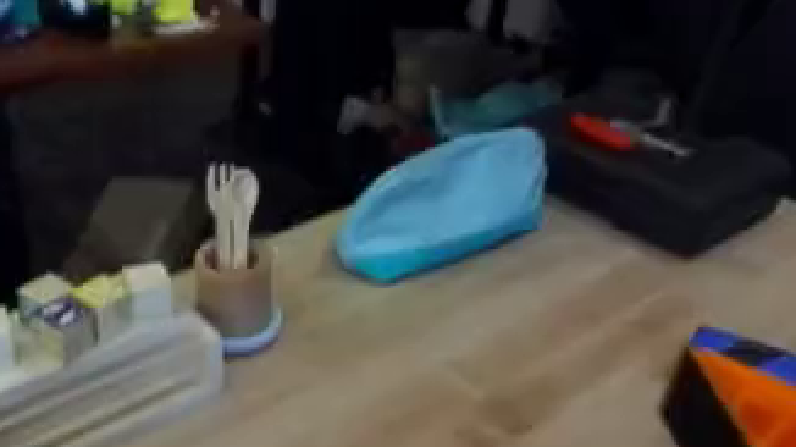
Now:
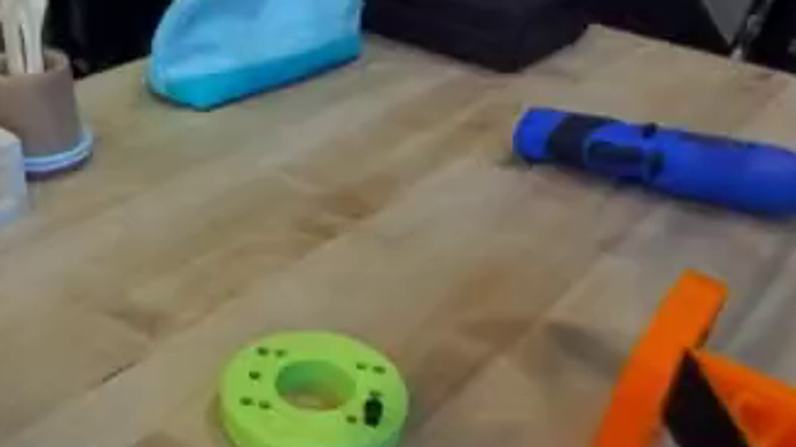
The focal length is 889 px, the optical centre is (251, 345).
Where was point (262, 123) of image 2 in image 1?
[437, 304]
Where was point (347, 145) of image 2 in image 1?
[516, 340]
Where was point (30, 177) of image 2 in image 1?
[227, 358]
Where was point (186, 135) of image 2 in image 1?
[365, 314]
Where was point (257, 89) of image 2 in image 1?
[436, 264]
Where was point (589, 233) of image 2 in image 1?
out of view
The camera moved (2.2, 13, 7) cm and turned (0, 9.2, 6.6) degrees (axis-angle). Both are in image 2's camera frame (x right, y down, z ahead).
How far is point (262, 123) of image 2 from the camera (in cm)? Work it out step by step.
In image 1: (437, 304)
Lens distortion: small
Corrected for the turn = (437, 304) rotated by (0, -9.2, -6.6) degrees = (286, 292)
Parallax in y = 292 - 123 = 169 px
Pixels from centre = 292 - 345 = -53 px
Depth = (focal length * move down - pixels from centre * move ahead) / parallax = (889 * 13 - (-53) * 7) / 169 = (11557 - (-371)) / 169 = 11928 / 169 = 70.6 cm
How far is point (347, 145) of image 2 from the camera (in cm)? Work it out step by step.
In image 1: (516, 340)
Lens distortion: small
Corrected for the turn = (516, 340) rotated by (0, -9.2, -6.6) degrees = (365, 319)
Parallax in y = 319 - 145 = 174 px
Pixels from centre = 319 - 345 = -26 px
Depth = (focal length * move down - pixels from centre * move ahead) / parallax = (889 * 13 - (-26) * 7) / 174 = (11557 - (-182)) / 174 = 11739 / 174 = 67.5 cm
